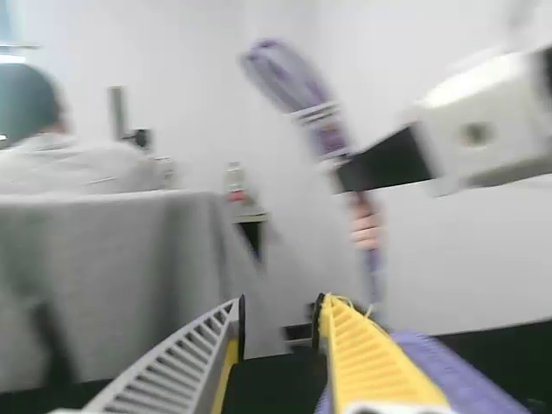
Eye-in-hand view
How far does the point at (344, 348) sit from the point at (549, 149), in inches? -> Approximately 3.5 in.
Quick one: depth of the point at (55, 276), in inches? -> I'd say 21.8 in.
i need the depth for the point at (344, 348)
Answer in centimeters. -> Close to 9.8 cm.
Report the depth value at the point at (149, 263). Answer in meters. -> The depth is 0.604 m.
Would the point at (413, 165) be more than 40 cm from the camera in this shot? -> no
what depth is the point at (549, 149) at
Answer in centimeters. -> 12.5 cm from the camera.
